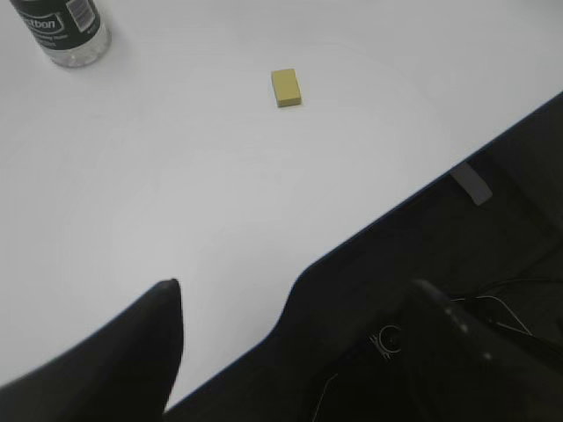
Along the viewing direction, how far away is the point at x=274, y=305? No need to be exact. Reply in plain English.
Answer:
In this image, the depth of the point at x=274, y=305 is roughly 31 cm.
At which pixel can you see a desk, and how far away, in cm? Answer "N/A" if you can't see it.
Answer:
x=177, y=177, 35 cm
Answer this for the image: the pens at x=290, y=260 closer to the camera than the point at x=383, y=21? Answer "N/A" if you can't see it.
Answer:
N/A
